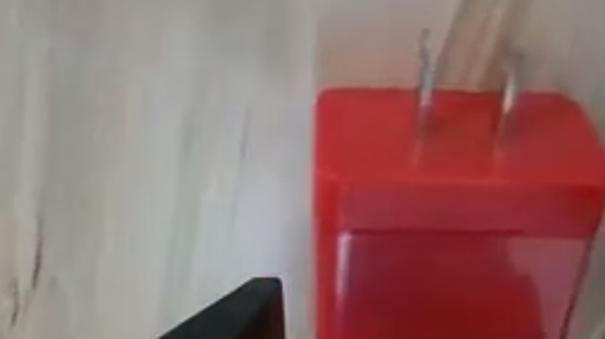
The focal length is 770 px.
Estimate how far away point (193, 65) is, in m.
0.134
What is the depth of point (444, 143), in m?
0.126
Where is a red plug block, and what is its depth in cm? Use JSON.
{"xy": [459, 190], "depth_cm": 11.8}
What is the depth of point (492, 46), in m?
0.135
